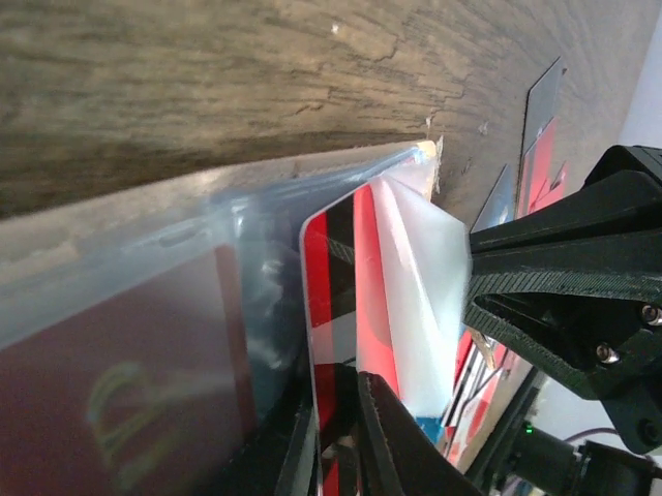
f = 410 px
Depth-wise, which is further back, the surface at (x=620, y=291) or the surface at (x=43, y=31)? The surface at (x=620, y=291).
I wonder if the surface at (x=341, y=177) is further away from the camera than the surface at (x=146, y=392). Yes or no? Yes.
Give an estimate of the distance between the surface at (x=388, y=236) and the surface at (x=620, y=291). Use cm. 6.9 cm.
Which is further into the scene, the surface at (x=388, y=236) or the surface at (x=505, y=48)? The surface at (x=505, y=48).
